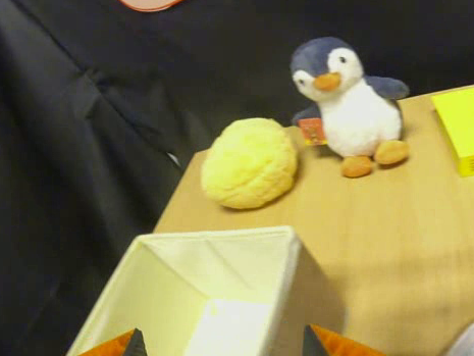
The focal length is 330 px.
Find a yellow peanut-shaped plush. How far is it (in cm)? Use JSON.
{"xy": [250, 165], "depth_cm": 48.5}
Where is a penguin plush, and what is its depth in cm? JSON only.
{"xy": [358, 114], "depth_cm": 42.4}
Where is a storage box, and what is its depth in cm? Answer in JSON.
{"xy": [222, 293], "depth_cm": 40.0}
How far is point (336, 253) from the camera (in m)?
0.398
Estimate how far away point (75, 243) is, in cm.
90.2
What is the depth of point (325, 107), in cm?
45.5
